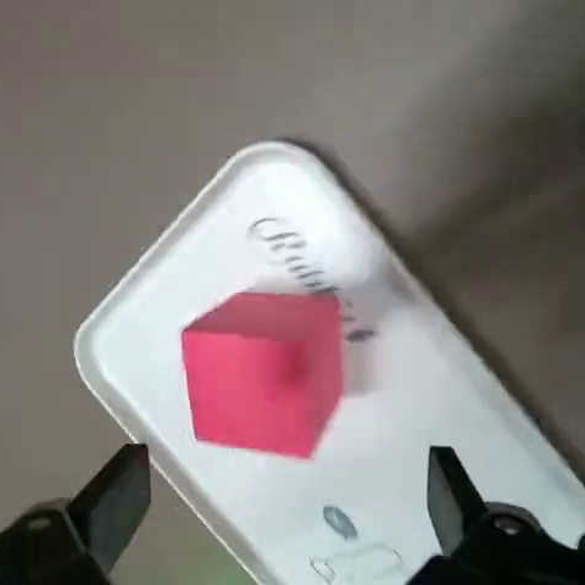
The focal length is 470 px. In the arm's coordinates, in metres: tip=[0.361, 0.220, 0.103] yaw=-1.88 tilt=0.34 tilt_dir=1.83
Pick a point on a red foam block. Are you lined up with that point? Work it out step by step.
Red foam block: at (261, 354)
Spot straight below the gripper: (359, 337)
Error right in the picture ≈ -0.031 m
Error up in the picture ≈ 0.012 m (measured in the arm's xy plane; from this camera angle, the point appears below the landing spot)
Picture right, in the arm's axes = (cos(yaw), sin(yaw)) = (cos(-1.88), sin(-1.88)) = (-0.304, -0.953)
Picture up, in the arm's axes = (-sin(yaw), cos(yaw)) = (0.953, -0.304)
Move = error right × picture right + error up × picture up = -0.031 × (-0.304, -0.953) + 0.012 × (0.953, -0.304) = (0.021, 0.026) m
New position = tip + move = (0.361, 0.220) + (0.021, 0.026) = (0.382, 0.246) m
Length of the move = √(0.021² + 0.026²) = 0.033 m
Lined up (within 0.02 m)? 0.033 ≥ 0.02, so no
